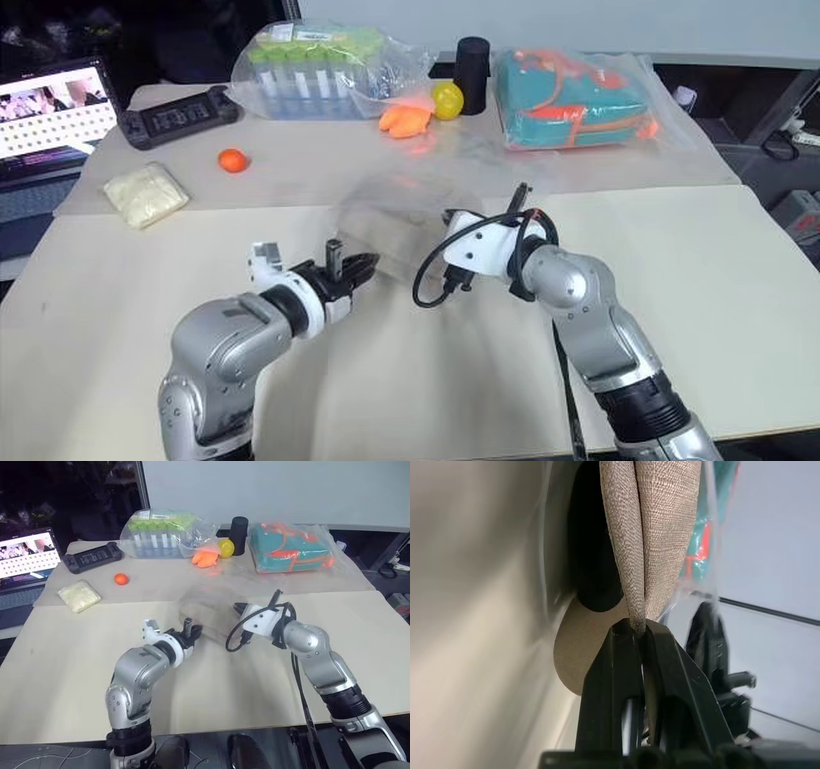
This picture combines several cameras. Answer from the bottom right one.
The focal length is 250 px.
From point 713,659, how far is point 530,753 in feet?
0.622

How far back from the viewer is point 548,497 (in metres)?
0.153

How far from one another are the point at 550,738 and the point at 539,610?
0.547 ft

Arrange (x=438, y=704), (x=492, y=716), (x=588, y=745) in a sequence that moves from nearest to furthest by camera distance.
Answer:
(x=588, y=745) < (x=438, y=704) < (x=492, y=716)

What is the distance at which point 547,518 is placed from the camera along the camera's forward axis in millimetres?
158

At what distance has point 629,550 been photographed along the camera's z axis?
74mm

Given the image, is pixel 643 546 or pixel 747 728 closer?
pixel 643 546

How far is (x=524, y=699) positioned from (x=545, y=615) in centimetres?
7.0

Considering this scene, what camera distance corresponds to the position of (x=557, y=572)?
0.621 feet

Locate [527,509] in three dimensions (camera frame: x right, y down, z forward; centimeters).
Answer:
(-4.8, -6.0, 14.0)

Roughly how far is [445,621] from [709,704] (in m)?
0.116

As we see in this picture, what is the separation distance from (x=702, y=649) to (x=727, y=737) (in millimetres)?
150

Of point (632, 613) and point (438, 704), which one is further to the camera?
point (438, 704)

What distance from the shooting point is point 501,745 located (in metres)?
0.189

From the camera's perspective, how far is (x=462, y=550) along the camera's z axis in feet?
0.370

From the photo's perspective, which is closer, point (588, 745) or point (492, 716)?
point (588, 745)

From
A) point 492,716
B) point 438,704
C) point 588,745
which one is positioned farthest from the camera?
point 492,716

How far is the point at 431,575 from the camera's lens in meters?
0.103

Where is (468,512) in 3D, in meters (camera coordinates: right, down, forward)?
(-0.064, -0.045, 0.109)

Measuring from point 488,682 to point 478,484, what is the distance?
0.111 meters

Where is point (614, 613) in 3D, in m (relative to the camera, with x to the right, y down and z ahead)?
(0.001, -0.001, 0.157)

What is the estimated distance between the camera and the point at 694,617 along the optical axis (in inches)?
7.91

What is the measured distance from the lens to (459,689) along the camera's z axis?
135 mm
